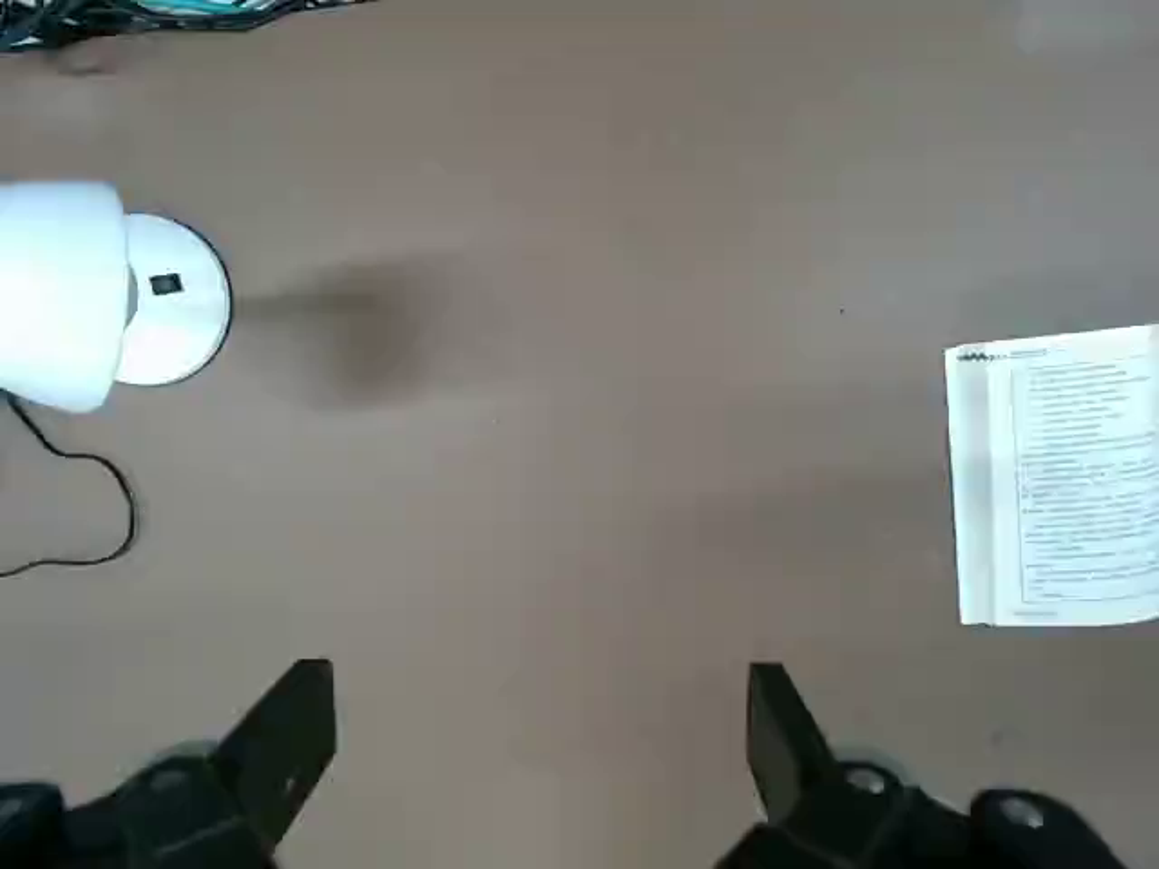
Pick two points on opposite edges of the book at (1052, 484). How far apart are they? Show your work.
Actual size ≈ 23.7 cm
Edges: (1052, 337), (1052, 623)
Size in the image = 623 − 337 = 286 px
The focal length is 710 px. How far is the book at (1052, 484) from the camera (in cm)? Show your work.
Depth = focal length × actual size / size in the image = 710 × 23.7 / 286 = 58.8 cm
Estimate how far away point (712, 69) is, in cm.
56.9
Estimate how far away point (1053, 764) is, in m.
0.61
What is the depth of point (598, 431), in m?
0.59
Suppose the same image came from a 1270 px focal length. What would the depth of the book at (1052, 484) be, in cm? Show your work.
Depth = focal length × actual size / size in the image = 1270 × 23.7 / 286 = 105.2 cm
